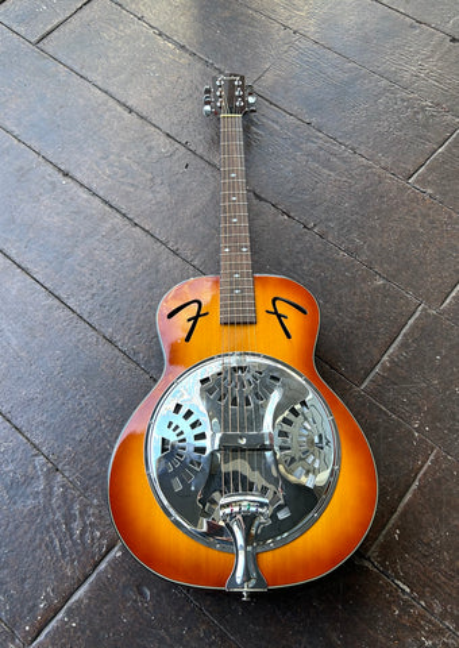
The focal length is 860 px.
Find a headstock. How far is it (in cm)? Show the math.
Pixel: (228, 96)
Edges: (204, 99), (254, 95)
Size in pixels = √((254 - 204)² + (99 - 95)²) = 50 px
Real size ≈ 11.0 cm
Distance = focal length · real size / size in pixels = 860 · 11.0 / 50 = 189.2 cm
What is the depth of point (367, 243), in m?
1.889
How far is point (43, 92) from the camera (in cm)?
207.2
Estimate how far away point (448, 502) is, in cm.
164.1
